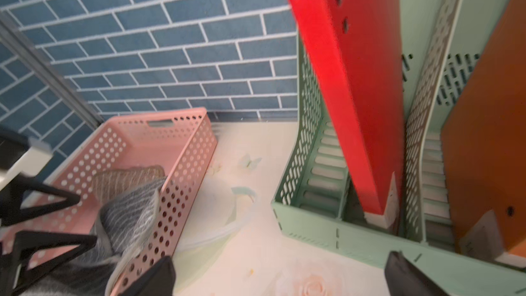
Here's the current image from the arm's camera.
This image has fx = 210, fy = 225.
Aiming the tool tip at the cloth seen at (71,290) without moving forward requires 26.7 centimetres to the left and 20.6 centimetres down.
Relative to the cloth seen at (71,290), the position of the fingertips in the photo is higher.
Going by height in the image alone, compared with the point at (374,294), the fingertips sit higher.
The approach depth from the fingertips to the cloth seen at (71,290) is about 10.3 centimetres.
